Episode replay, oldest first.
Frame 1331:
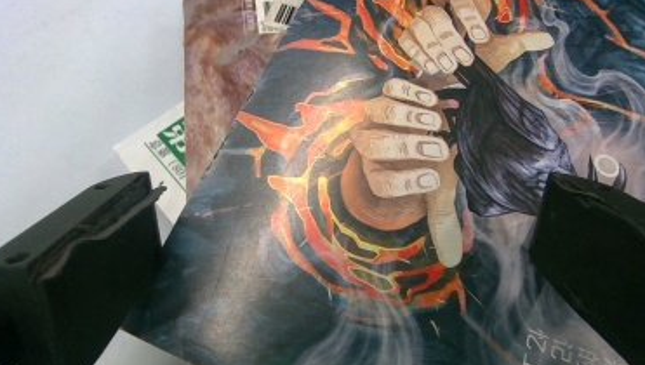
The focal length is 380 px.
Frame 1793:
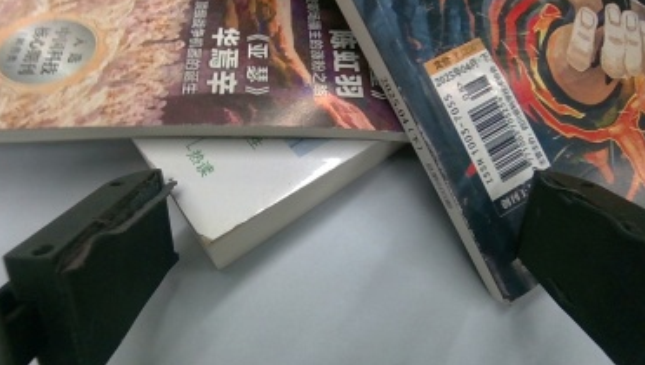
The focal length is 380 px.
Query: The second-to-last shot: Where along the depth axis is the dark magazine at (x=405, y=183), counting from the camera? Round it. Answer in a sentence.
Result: The estimated depth of the dark magazine at (x=405, y=183) from the camera is 9 cm.
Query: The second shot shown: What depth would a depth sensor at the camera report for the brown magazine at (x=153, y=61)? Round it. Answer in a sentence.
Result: The distance between the lens and the brown magazine at (x=153, y=61) is 10 cm.
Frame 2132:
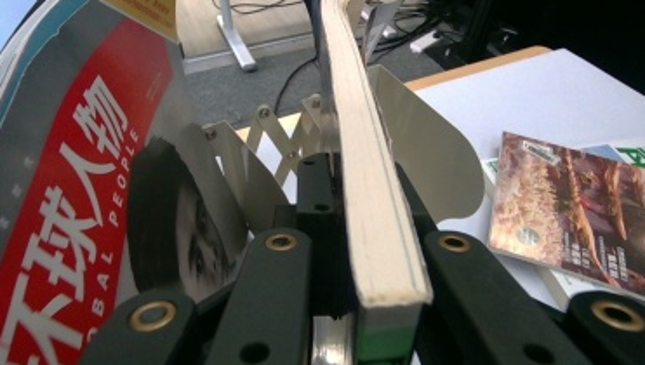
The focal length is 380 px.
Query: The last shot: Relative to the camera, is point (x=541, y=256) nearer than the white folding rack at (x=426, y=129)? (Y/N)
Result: N
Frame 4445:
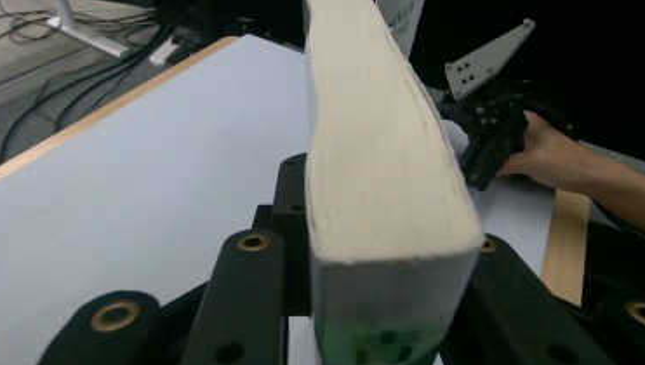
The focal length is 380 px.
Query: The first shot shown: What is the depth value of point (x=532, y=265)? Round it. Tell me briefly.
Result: The camera sees point (x=532, y=265) at a depth of 9 cm.
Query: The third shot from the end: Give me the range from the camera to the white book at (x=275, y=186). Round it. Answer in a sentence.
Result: The distance from the camera to the white book at (x=275, y=186) is 9 cm.
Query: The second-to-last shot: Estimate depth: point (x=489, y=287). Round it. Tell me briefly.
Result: Looking through the camera, point (x=489, y=287) is about 6 cm away.
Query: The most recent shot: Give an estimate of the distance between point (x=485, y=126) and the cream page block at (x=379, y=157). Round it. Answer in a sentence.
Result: As the crow flies, point (x=485, y=126) to the cream page block at (x=379, y=157) is 35 cm.
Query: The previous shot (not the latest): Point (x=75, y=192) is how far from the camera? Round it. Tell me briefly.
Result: Point (x=75, y=192) has a depth from the camera of 13 cm.
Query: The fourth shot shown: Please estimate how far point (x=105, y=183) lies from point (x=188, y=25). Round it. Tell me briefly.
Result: distance from point (x=105, y=183) to point (x=188, y=25) is roughly 180 cm
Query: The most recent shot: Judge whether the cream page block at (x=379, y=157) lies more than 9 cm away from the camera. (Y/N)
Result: N
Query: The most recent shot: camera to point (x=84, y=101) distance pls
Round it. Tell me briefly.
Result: Along the camera's viewing axis, point (x=84, y=101) is 151 cm out.
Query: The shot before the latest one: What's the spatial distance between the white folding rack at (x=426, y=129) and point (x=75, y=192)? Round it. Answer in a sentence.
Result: The actual distance between the white folding rack at (x=426, y=129) and point (x=75, y=192) is close to 24 cm.
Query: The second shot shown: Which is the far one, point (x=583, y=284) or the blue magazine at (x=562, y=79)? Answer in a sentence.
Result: Of point (x=583, y=284) and the blue magazine at (x=562, y=79), the one with the larger depth is the blue magazine at (x=562, y=79).
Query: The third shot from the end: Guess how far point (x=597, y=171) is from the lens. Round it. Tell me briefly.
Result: The range from the camera to point (x=597, y=171) is 10 cm.
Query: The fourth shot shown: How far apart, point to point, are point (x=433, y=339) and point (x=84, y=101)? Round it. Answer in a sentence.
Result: The segment joining point (x=433, y=339) and point (x=84, y=101) has a length of 178 cm.
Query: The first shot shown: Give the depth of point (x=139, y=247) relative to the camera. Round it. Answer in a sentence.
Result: Seen from the camera, point (x=139, y=247) lies at a depth of 7 cm.
